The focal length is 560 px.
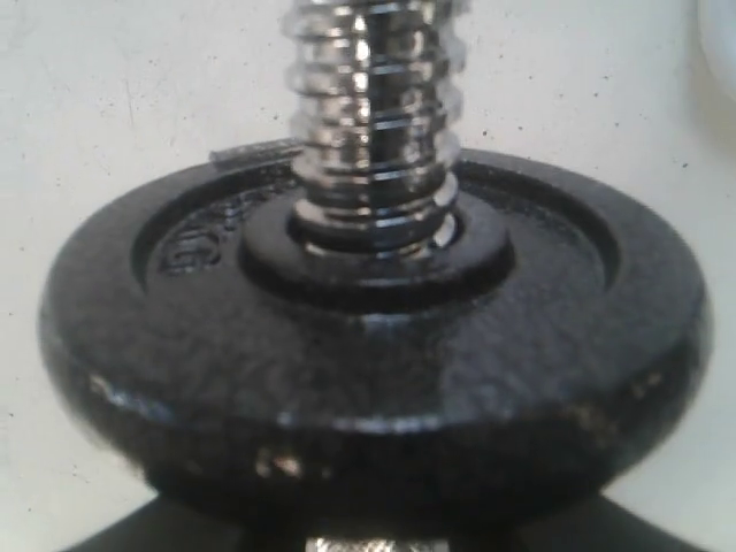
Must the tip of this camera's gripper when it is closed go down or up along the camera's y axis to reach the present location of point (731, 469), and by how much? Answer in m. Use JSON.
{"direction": "down", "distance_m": 0.039}

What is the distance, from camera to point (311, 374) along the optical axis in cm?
6.6

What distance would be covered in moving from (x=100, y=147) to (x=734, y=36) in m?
0.18

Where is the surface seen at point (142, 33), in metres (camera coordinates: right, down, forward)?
(-0.065, -0.063, 0.165)

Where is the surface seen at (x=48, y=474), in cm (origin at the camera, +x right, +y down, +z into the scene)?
(-10.4, 7.3, 18.7)

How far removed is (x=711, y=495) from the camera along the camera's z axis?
0.610ft

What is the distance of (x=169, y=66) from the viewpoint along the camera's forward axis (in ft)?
0.55

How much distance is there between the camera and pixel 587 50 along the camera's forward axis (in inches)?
6.67

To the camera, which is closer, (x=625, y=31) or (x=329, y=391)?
(x=329, y=391)

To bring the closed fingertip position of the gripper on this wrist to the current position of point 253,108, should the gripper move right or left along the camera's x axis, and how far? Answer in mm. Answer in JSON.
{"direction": "left", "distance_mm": 35}

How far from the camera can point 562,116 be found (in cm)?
17.2

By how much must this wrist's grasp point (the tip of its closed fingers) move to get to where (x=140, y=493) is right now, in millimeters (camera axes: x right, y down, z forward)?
(-76, 48, 68)

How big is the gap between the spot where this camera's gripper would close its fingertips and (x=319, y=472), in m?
0.06

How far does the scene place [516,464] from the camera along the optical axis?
62mm

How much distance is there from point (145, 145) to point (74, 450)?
0.10 metres

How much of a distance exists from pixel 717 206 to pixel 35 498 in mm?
236

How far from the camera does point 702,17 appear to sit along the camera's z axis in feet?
0.53

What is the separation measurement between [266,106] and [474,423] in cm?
13.0

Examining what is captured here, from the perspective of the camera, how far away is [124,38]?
165 mm

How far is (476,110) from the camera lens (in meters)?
0.17

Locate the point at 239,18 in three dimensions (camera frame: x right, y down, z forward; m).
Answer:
(-0.036, -0.067, 0.164)

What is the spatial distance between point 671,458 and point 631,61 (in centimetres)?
12.6

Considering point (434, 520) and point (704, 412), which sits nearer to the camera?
point (434, 520)

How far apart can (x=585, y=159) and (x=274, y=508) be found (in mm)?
146

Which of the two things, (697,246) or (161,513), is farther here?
(697,246)
